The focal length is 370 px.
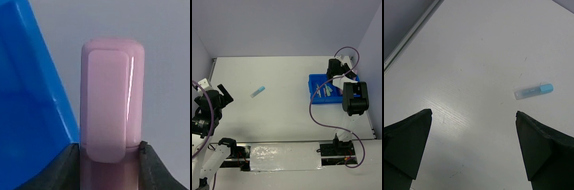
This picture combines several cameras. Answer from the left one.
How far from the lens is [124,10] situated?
253 millimetres

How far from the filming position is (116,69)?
12.8cm

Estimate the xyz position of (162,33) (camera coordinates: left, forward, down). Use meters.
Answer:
(-0.046, 0.249, -0.042)

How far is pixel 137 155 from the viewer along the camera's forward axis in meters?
0.13

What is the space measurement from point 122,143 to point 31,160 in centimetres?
12.3

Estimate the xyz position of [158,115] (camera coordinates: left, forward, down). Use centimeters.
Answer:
(-4.9, 28.2, 1.6)

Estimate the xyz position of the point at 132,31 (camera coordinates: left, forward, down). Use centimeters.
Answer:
(-2.6, 25.7, -4.4)

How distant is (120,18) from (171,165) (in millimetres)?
128

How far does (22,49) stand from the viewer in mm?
200

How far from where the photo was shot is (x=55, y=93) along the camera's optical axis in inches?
8.34

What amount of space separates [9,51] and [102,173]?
0.324 ft

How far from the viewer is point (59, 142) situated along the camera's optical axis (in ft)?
0.74

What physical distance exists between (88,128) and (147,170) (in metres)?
0.03

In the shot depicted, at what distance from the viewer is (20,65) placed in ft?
0.68

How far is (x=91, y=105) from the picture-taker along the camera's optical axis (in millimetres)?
132

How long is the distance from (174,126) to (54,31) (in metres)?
0.12

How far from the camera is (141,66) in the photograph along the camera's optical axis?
131 mm
